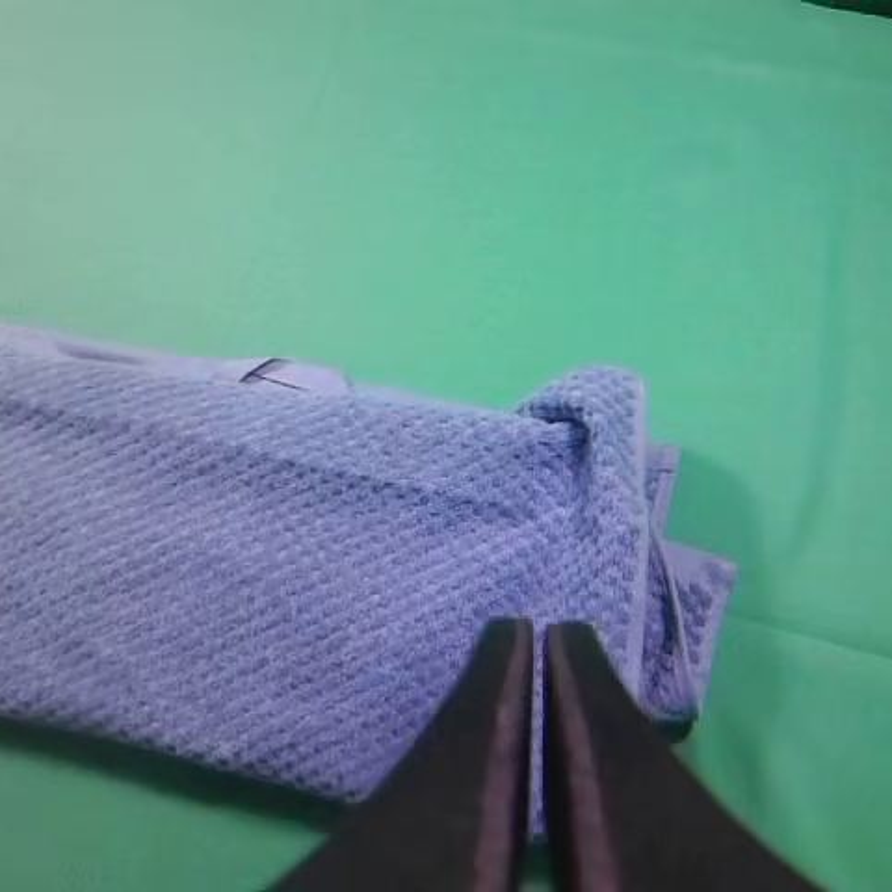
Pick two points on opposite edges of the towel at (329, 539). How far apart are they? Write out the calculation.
True span ≈ 19.3 cm
Endpoints: (312, 791), (341, 374)
Span in the image = √((341 − 312)² + (791 − 374)²) = 418 px
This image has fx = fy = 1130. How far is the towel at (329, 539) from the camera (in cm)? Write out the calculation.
Depth = focal length × true span ÷ span in the image = 1130 × 19.3 ÷ 418 = 52.2 cm
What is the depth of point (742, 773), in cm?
48.3
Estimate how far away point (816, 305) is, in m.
0.560
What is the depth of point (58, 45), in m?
0.656
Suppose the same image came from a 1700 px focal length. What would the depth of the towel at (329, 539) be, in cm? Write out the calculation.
Depth = focal length × true span ÷ span in the image = 1700 × 19.3 ÷ 418 = 78.5 cm
